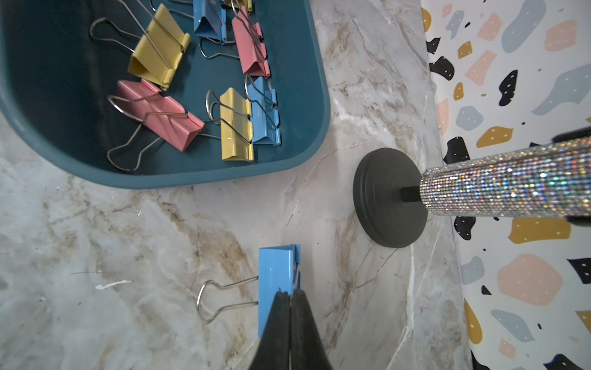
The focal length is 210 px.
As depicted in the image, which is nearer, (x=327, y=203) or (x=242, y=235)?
(x=242, y=235)

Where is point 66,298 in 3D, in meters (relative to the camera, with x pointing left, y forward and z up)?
(0.136, 0.125, -0.065)

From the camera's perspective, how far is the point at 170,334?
0.471 feet

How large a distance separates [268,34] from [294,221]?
0.174 meters

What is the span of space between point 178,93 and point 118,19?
0.064 metres

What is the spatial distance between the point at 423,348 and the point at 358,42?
36.9 cm

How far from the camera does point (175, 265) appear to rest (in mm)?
152

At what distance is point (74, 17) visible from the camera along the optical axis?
0.137 metres

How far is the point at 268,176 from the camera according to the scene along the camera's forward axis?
0.638ft

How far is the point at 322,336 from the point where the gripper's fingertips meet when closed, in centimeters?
13.0

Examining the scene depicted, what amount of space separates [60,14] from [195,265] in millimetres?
170

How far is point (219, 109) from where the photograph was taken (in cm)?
18.1

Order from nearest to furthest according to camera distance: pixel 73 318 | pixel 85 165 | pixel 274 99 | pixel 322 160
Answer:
1. pixel 85 165
2. pixel 73 318
3. pixel 274 99
4. pixel 322 160

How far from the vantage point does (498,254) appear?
0.294 m

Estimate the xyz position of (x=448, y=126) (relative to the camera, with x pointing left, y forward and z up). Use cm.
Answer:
(-27.3, 35.9, 9.2)

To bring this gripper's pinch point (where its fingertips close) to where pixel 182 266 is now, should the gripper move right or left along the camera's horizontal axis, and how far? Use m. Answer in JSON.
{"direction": "left", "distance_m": 0.081}

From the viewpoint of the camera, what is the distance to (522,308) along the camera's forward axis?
0.269 metres

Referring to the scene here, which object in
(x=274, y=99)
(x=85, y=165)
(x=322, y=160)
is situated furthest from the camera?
(x=322, y=160)

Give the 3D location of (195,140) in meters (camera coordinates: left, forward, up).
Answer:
(0.078, 0.169, 0.033)

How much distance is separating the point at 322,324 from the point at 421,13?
0.492 metres

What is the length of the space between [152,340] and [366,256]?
0.200 meters

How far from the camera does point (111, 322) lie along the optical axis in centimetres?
13.2

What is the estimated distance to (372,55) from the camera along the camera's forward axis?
291 mm

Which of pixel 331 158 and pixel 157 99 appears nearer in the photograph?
pixel 157 99

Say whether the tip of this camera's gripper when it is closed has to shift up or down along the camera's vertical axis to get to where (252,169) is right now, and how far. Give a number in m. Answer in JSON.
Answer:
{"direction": "up", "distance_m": 0.058}

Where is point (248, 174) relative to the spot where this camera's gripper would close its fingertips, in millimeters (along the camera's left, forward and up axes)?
(25, 23, 56)

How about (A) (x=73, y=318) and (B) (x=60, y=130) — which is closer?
(B) (x=60, y=130)
